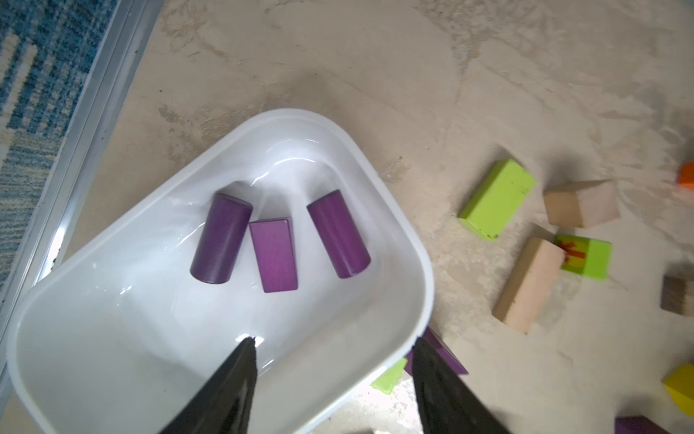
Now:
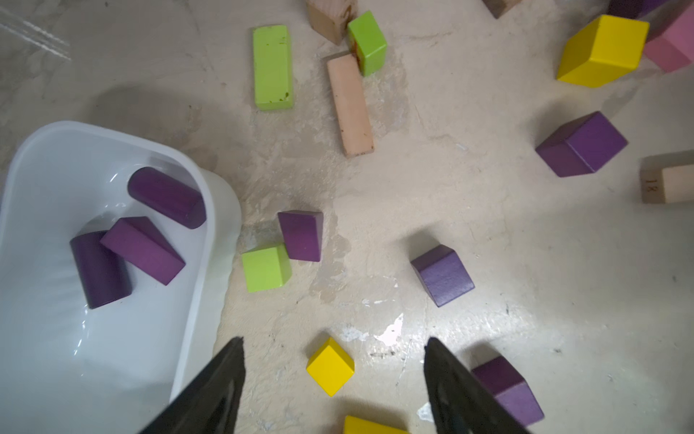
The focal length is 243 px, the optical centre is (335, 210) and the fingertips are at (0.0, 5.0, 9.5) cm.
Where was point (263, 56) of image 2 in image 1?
[501, 189]
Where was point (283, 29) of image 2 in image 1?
[531, 183]
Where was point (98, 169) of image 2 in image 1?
[288, 143]
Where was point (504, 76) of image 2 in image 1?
[634, 351]
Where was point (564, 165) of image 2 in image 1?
out of view
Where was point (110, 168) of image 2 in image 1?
[293, 148]
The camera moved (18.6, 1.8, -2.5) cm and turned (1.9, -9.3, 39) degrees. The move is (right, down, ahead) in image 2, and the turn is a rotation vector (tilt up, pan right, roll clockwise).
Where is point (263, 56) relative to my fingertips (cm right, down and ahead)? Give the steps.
Match in image 1: (501, 189)
Lens distortion: small
With the camera's turn undone = (501, 189) rotated by (-1.9, 9.3, -39) degrees = (505, 70)
Parallax in x = 505 - 263 = 242 px
Pixels from centre = 505 - 335 = 170 px
Depth = (focal length * move right - pixels from centre * move ahead) / parallax = (243 * 18.6 - 170 * (-2.5)) / 242 = (4519.8 - (-425)) / 242 = 4944.8 / 242 = 20.4 cm
Right of the camera: about -6.1 cm
Down from the camera: about -12.1 cm
Offset = (right, down, depth) - fingertips = (-6.1, -12.1, 20.4) - (0.0, 5.0, 9.5) = (-6.1, -17.1, 10.9) cm
Would closing now pinch that exact spot? no
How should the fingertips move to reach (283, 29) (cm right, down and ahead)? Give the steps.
Match in image 1: (531, 183)
Lens distortion: small
With the camera's turn undone = (531, 183) rotated by (-1.9, 9.3, -39) degrees = (530, 41)
Parallax in x = 530 - 283 = 247 px
Pixels from centre = 530 - 335 = 195 px
Depth = (focal length * move right - pixels from centre * move ahead) / parallax = (243 * 18.6 - 195 * (-2.5)) / 247 = (4519.8 - (-487.5)) / 247 = 5007.3 / 247 = 20.3 cm
Right of the camera: about -4.3 cm
Down from the camera: about -14.1 cm
Offset = (right, down, depth) - fingertips = (-4.3, -14.1, 20.3) - (0.0, 5.0, 9.5) = (-4.3, -19.1, 10.8) cm
Would closing now pinch that exact spot? no
